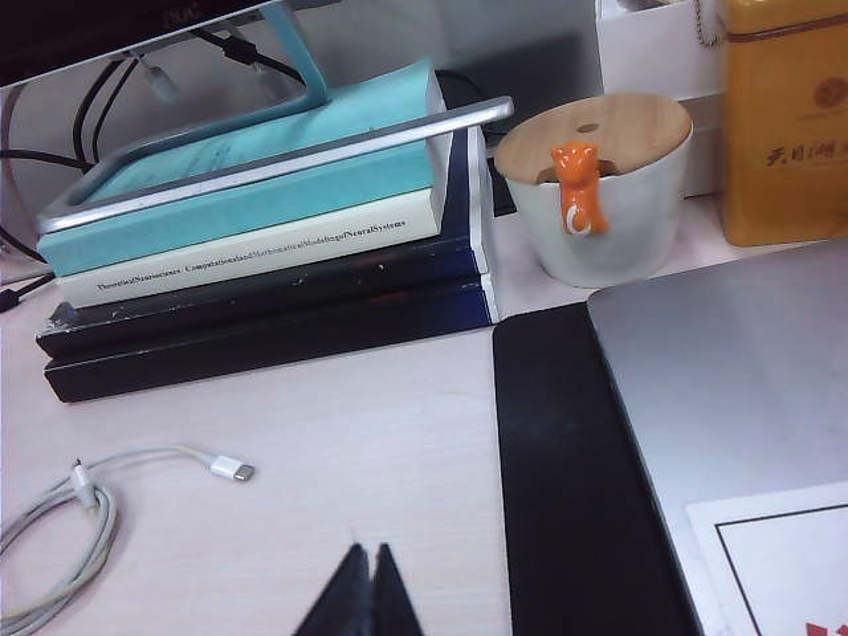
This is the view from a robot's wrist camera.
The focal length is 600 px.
To have a horizontal scan of the image reach the coil only after the orange cat, should it begin at the left or right edge? Right.
If the laptop started tipping sideways toward the orange cat, which side of the laptop, left or right as the camera sees it, would need a brace? Left.
Scanning this photo from bottom to top, which of the laptop or the coil do you reach last? The laptop.
If the laptop had been mistakenly moved to exactly where the coil is, which way would it need to go back in the image, left or right? Right.
